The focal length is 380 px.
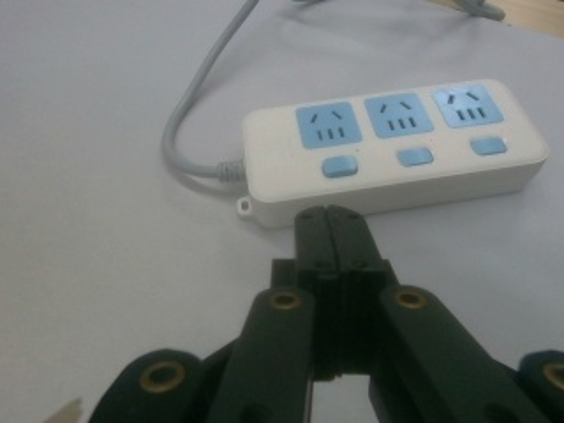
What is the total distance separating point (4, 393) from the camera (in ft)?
0.60

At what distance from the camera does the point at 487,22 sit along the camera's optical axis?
320 millimetres

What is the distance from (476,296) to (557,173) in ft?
0.34

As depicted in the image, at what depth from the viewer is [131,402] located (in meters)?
0.05

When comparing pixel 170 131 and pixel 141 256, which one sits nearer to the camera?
pixel 141 256

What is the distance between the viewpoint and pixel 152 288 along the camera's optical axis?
0.21m

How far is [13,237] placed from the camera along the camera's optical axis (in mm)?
232

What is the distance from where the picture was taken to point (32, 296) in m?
0.21

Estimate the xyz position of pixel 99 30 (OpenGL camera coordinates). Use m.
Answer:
(-0.164, 0.163, -0.346)

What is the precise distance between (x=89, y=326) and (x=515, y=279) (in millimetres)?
223

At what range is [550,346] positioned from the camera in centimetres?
17.7

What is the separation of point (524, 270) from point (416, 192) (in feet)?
0.23

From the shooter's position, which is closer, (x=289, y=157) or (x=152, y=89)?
(x=289, y=157)

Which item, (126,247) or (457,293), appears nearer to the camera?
(457,293)

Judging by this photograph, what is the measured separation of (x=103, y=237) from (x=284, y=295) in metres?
0.19

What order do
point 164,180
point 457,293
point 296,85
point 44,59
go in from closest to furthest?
point 457,293 < point 164,180 < point 296,85 < point 44,59

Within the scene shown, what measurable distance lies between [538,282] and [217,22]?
317 mm

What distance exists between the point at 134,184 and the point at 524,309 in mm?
234

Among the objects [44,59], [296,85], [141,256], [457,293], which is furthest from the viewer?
[44,59]

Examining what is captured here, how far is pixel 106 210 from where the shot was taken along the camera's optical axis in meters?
0.24

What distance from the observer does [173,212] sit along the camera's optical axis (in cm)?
23.4

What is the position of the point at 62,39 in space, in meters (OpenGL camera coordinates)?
(-0.195, 0.153, -0.343)

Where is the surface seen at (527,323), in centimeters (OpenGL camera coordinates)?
(12.1, -5.5, -18.4)
